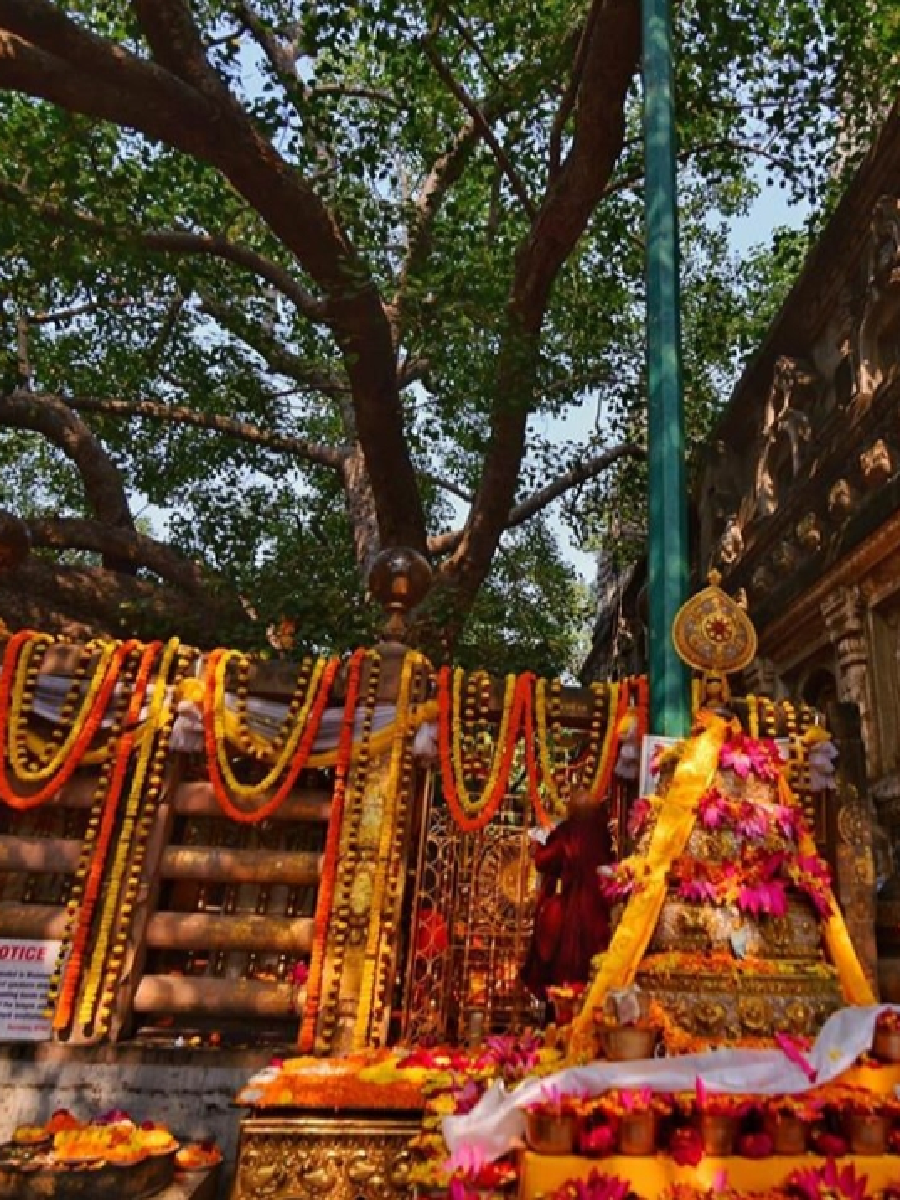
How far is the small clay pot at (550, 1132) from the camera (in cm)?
322.5
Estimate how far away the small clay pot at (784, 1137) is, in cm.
330.9
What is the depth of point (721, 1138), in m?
3.29
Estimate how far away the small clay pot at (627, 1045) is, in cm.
389.5
